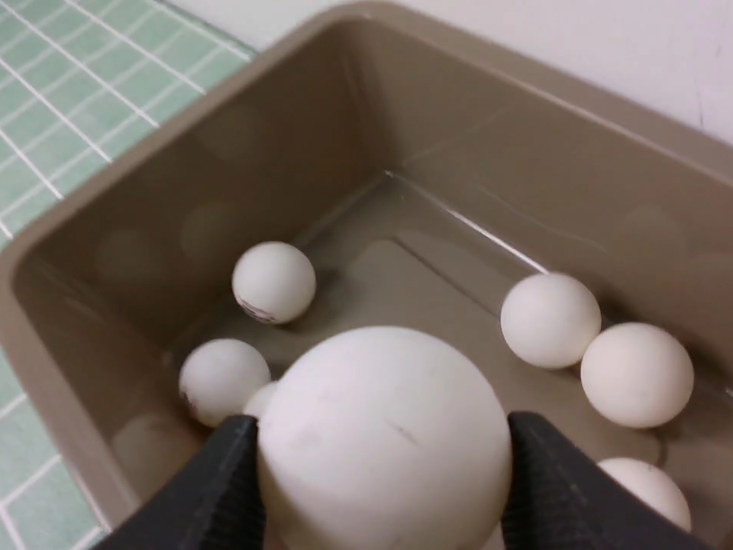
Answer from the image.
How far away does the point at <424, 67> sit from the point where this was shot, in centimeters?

31.6 cm

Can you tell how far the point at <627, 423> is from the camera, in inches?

10.6 in

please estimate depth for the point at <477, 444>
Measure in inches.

3.8 in

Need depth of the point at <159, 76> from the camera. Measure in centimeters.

52.0 cm

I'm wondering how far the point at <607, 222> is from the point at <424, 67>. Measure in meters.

0.107 m

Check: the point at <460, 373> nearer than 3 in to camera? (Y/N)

N

